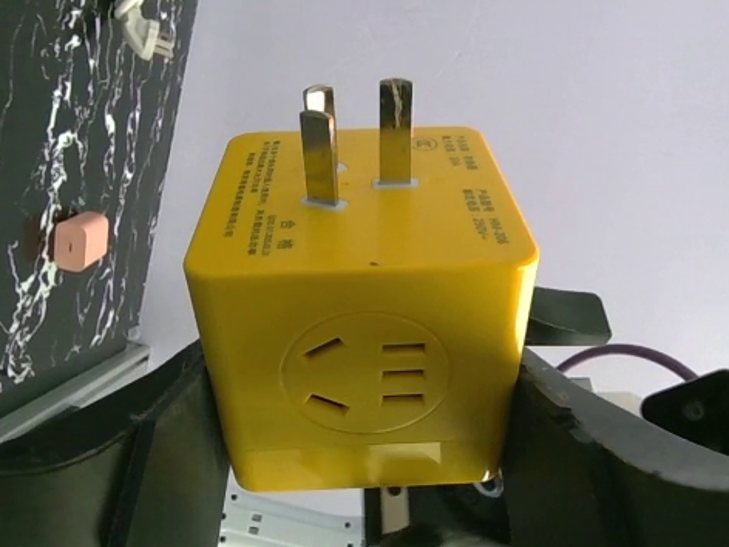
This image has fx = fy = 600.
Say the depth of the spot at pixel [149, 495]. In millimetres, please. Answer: 83 mm
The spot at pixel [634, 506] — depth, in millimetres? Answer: 68 mm
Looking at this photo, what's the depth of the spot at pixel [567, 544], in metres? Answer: 0.090 m
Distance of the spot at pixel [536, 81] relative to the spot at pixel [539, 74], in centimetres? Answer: 0.9 cm
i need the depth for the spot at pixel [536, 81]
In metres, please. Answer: 0.784 m
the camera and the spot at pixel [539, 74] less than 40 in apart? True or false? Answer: True
